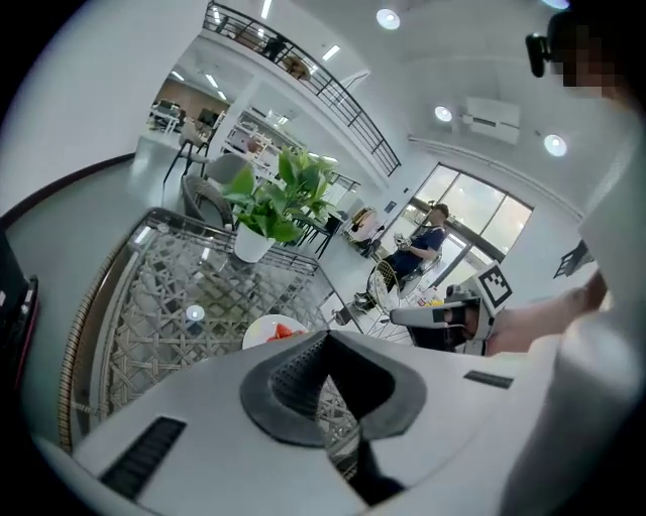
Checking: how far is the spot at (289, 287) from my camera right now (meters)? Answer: 0.43
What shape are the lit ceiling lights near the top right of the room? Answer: Round, like discs
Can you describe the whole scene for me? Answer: This is a wide, fisheye view of a bright, white-walled indoor space with an upper level behind a curved railing. A woven table with a potted green plant on it stands in front of the camera, and part of a gripper fills the bottom of the view. Someone is seated in the background near large windows, and another person is partly visible at the right edge.
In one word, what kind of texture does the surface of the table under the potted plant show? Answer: Woven
